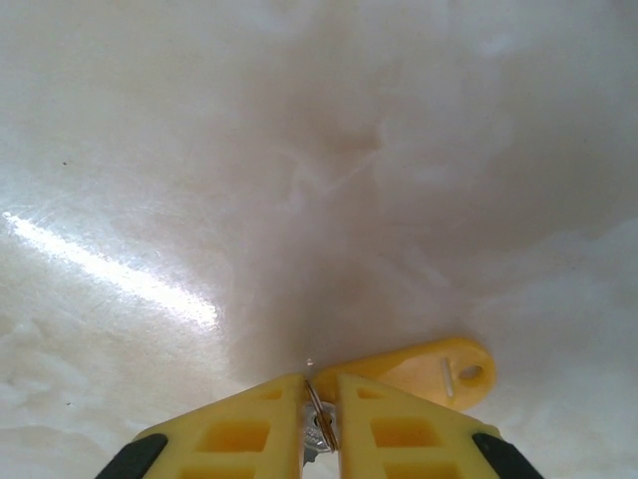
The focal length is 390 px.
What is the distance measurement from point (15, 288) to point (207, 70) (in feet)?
0.218

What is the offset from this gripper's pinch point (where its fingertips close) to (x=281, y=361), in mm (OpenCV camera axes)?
(-10, -6, 4)

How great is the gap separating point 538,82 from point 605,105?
0.048ft

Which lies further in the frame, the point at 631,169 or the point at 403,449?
the point at 631,169

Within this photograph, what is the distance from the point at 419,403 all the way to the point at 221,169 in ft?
0.196

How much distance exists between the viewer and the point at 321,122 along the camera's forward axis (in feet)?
0.252

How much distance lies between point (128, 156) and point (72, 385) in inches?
2.45

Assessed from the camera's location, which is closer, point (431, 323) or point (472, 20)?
point (472, 20)

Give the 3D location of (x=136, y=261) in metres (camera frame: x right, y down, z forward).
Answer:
(-0.041, 0.004, 0.087)

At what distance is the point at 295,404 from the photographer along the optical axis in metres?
0.074

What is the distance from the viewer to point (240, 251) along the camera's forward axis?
8.6cm

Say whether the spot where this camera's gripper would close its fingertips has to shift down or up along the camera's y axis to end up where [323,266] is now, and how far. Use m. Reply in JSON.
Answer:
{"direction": "up", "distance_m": 0.030}

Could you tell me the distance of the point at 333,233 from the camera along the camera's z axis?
0.085 metres

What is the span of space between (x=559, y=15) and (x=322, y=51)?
4.4cm

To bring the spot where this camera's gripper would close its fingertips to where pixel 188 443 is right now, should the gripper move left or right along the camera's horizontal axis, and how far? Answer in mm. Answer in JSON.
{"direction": "left", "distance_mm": 21}

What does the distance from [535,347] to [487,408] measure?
2.1 cm

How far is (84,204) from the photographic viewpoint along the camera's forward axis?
3.22 inches

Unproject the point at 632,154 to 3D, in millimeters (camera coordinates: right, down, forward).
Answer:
(65, -18, 80)

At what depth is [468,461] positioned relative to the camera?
0.186ft

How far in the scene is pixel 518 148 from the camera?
0.079 metres

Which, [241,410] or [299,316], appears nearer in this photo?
[241,410]

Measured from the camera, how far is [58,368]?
0.096 m

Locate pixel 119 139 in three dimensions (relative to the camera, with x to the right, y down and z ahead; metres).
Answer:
(-0.040, -0.021, 0.077)

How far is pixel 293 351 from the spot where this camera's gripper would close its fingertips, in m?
0.012

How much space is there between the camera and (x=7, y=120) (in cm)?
7.5
